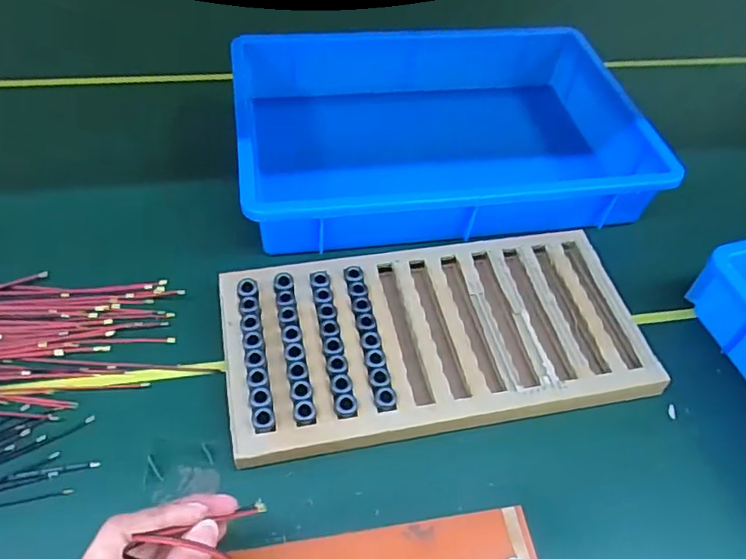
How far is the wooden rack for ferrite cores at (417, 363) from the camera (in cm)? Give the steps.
Opposite edges: (225, 374), (627, 307)
Actual span ~ 35.9 cm
Apparent span = sqrt((627 - 225)**2 + (374 - 307)**2) = 408 px
Focal length ~ 580 px
Distance = focal length * actual span / apparent span = 580 * 35.9 / 408 = 51.0 cm
